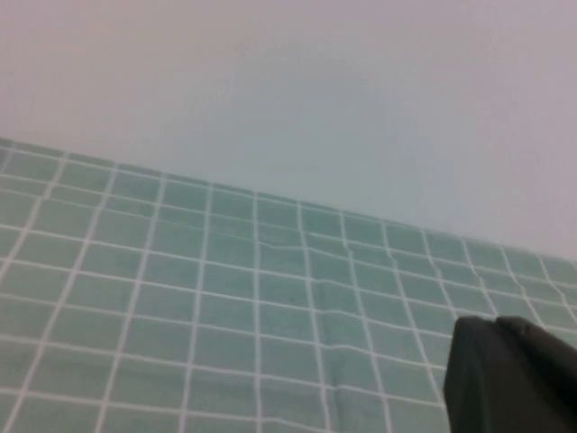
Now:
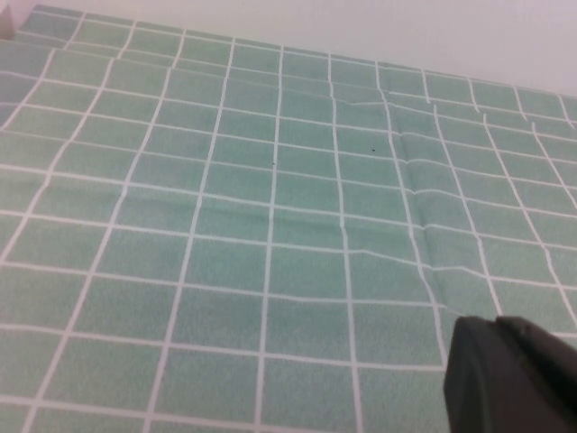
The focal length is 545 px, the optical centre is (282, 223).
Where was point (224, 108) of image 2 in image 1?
[149, 252]
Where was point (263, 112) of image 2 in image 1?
[188, 256]
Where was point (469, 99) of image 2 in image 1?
[382, 242]
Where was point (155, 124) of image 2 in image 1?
[78, 270]
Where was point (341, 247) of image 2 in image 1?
[255, 413]
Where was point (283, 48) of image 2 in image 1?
[212, 185]
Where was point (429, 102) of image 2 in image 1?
[346, 245]
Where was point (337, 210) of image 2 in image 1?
[254, 369]
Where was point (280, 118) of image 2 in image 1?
[205, 263]
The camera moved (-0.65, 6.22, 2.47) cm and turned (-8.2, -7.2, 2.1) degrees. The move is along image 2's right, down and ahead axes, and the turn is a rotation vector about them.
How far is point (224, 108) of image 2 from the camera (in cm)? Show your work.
Same point in image 1: (149, 252)
Lens distortion: small
Without the rotation = (149, 252) rotated by (8.2, 7.2, -2.1) degrees = (219, 178)
Disparity in y = 178 - 108 = 70 px
Pixels from centre = 178 - 223 = -45 px
Depth = (focal length * move down - pixels from centre * move ahead) / disparity = (545 * 6.22 - (-45) * 2.47) / 70 = (3389.9 - (-111.15)) / 70 = 3501.05 / 70 = 50.0 cm
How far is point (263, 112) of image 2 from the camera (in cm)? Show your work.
Same point in image 1: (188, 256)
Lens distortion: small
Without the rotation = (188, 256) rotated by (8.2, 7.2, -2.1) degrees = (257, 180)
Disparity in y = 180 - 112 = 68 px
Pixels from centre = 180 - 223 = -43 px
Depth = (focal length * move down - pixels from centre * move ahead) / disparity = (545 * 6.22 - (-43) * 2.47) / 68 = (3389.9 - (-106.21)) / 68 = 3496.11 / 68 = 51.4 cm
